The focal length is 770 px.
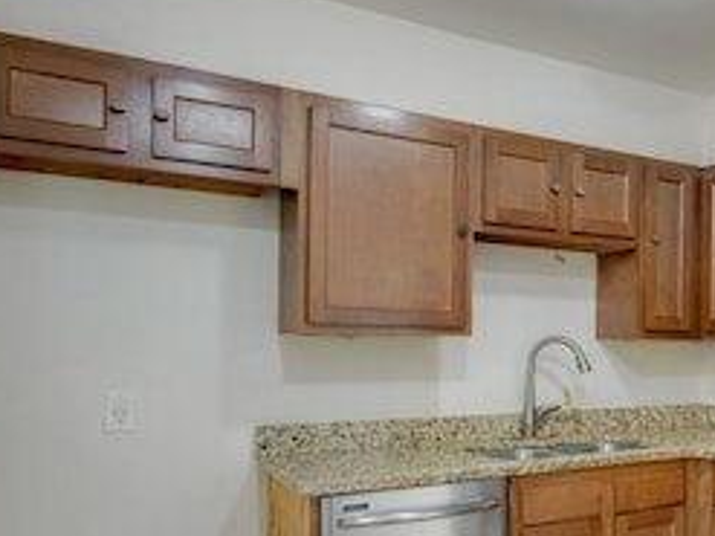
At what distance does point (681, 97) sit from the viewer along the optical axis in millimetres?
3411

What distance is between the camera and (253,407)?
2.74m

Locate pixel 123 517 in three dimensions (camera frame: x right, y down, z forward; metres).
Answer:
(-0.69, 0.78, 2.61)

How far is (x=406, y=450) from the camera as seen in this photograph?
2.80 meters

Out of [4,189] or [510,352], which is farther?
[510,352]

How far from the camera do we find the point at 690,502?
2.59m

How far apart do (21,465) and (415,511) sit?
3.80 feet

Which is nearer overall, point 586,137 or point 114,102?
point 114,102

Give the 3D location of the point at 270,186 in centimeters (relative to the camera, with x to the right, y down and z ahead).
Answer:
(-23, -24, 259)

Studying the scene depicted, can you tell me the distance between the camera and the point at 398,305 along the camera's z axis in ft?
8.60

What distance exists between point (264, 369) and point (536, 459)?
967 mm

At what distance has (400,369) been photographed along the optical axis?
2.91 meters

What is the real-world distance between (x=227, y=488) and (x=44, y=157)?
1.12 metres

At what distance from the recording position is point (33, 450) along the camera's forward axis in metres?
2.57

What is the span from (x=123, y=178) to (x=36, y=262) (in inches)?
13.6

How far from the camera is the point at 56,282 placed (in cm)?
262

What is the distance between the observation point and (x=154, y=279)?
8.84 feet

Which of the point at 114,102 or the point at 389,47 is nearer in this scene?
the point at 114,102

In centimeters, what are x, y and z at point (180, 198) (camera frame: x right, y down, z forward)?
(-52, -21, 274)

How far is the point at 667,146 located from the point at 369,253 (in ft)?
5.35

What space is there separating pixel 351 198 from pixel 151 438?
0.98 metres
